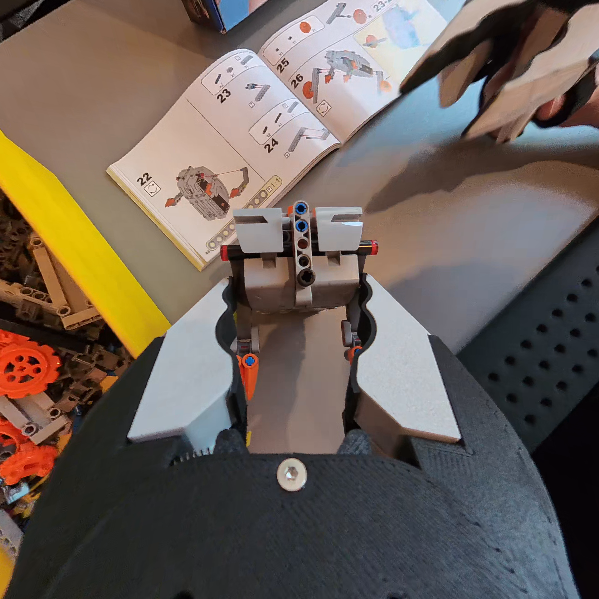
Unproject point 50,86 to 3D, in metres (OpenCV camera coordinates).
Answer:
(-0.231, -0.198, 0.233)

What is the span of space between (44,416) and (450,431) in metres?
0.274

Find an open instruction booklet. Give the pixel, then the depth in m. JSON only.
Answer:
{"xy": [226, 129], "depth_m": 0.225}

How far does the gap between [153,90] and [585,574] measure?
0.554 metres

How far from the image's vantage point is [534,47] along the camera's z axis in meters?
0.181

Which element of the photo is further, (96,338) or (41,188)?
(96,338)

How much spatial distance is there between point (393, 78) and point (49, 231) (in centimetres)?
32.0

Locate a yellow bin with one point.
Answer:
(65, 233)

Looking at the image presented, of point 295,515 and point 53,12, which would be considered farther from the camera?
point 53,12

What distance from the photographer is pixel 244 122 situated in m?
0.224

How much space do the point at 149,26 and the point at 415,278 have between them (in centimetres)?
35.7

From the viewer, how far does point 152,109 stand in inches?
9.39

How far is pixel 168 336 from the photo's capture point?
3.56 inches

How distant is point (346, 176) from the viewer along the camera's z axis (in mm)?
248

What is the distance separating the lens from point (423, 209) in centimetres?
25.1

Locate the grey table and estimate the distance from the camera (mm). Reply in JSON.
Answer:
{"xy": [453, 226], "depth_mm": 252}

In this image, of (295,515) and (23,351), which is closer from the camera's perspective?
(295,515)

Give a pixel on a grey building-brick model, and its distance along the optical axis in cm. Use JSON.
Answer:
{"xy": [298, 246], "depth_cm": 11.5}

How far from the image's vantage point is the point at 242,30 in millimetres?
252

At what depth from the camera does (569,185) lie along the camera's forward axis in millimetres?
264

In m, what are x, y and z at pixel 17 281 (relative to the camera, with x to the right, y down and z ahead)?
(-0.228, -0.015, 0.203)
